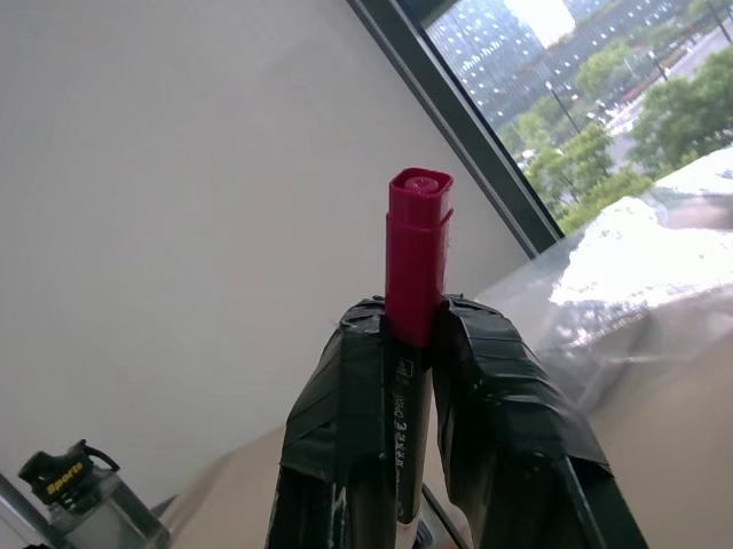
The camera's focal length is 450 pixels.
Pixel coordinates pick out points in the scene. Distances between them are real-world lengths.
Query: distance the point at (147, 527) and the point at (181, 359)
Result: 29.4 cm
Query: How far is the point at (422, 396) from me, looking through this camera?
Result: 8.9 cm
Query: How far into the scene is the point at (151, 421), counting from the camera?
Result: 83.2 cm
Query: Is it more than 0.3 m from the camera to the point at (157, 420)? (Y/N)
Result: Y
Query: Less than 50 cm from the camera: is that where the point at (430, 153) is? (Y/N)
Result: N
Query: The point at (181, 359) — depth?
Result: 79.4 cm
